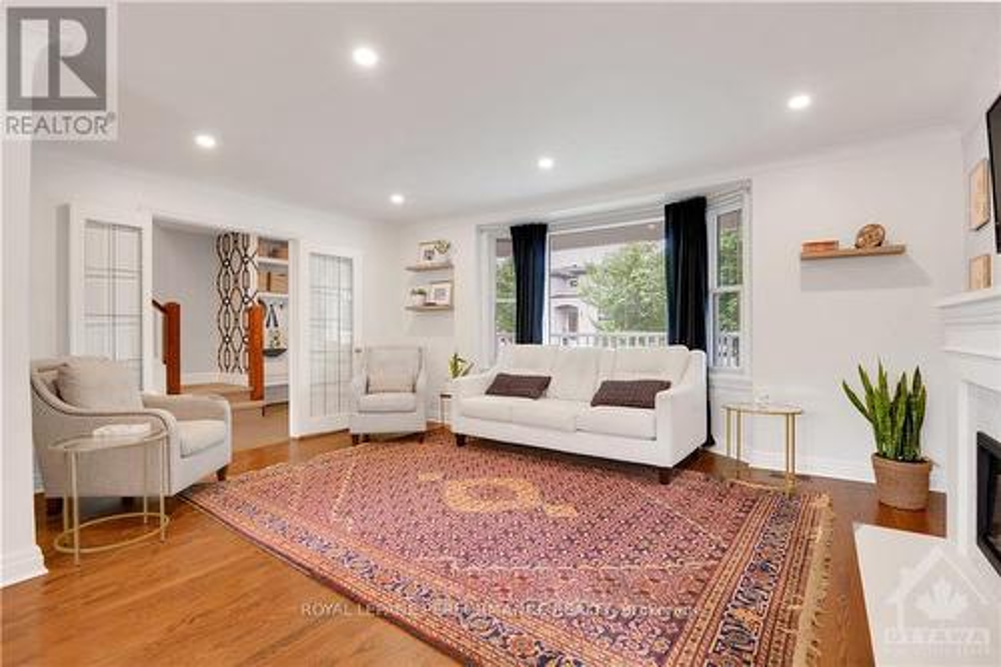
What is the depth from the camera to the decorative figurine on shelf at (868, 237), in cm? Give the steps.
Edge pixels: (855, 236), (886, 236)
Physical size across the view ~ 21.7 cm
Size in pixels = 886 - 855 = 31 px
Focal length ~ 470 px
Distance from the camera = focal length * physical size / size in pixels = 470 * 21.7 / 31 = 329.0 cm
